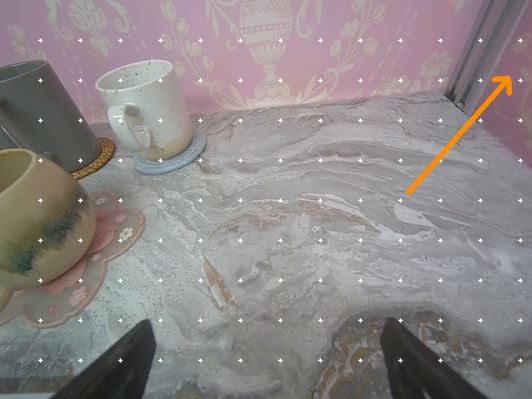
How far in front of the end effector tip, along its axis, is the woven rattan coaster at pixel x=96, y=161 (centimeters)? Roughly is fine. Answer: ~27 centimeters
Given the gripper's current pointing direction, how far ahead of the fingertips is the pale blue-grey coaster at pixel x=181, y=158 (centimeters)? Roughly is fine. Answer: ~25 centimeters
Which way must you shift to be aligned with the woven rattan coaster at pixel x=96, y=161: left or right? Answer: left
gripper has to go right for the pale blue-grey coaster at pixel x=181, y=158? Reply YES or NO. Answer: NO
